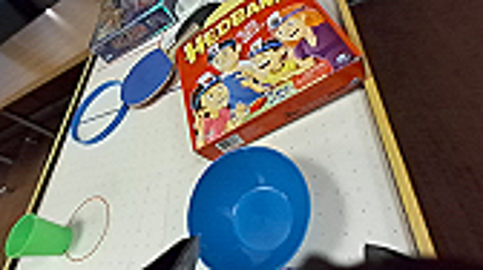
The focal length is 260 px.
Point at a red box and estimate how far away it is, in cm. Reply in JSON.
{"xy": [271, 64], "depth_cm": 40.0}
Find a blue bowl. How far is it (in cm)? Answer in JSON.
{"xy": [248, 213], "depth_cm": 36.7}
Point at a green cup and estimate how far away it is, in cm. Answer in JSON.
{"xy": [38, 236], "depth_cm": 46.3}
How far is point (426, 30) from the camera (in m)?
1.242
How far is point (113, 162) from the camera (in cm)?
57.6
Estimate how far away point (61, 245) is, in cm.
50.1
